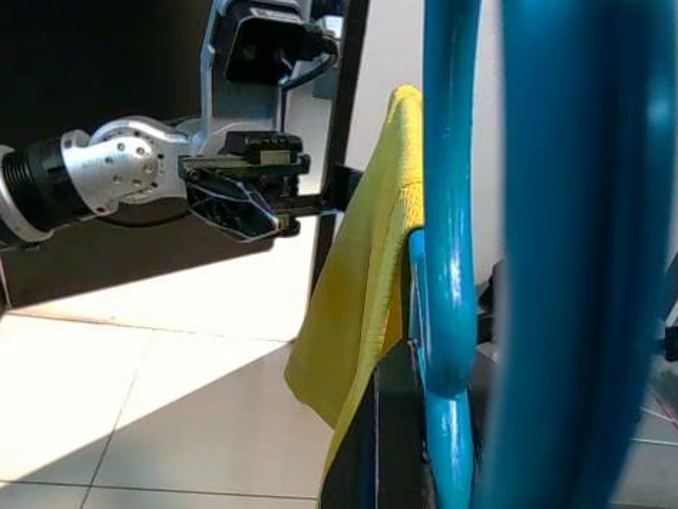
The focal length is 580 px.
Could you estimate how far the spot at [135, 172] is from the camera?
~0.372 metres

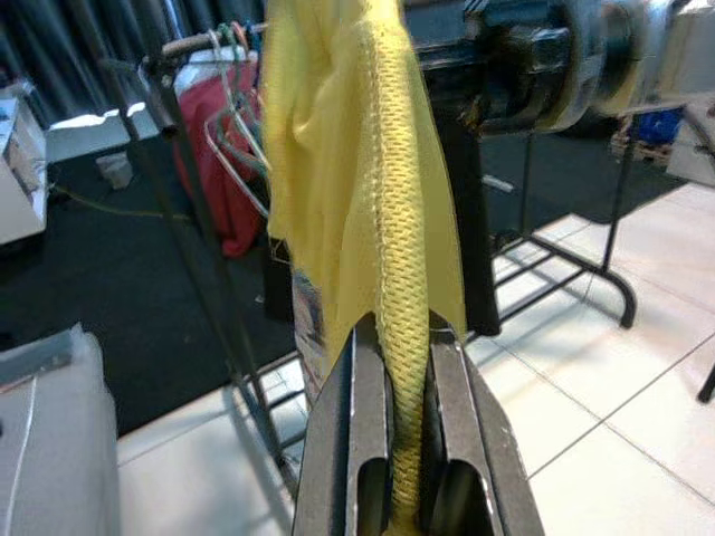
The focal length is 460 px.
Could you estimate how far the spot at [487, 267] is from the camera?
~0.746 metres

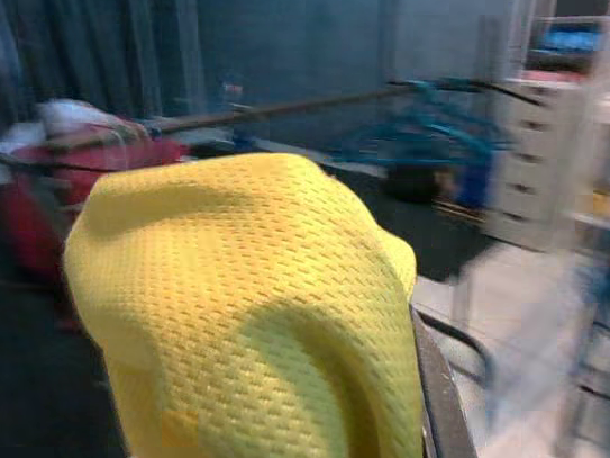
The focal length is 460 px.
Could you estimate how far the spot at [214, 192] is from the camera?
~0.068 metres

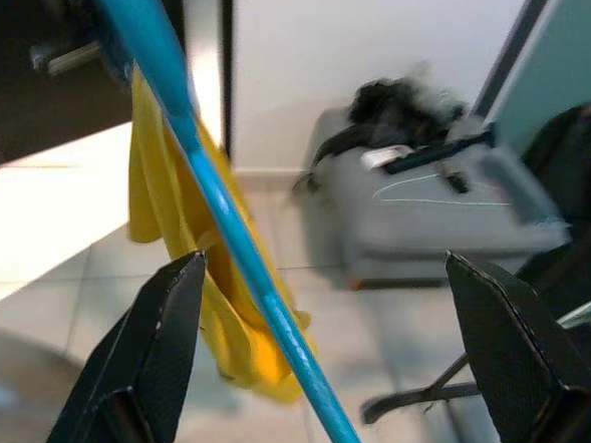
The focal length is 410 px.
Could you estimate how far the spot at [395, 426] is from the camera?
~0.842 metres

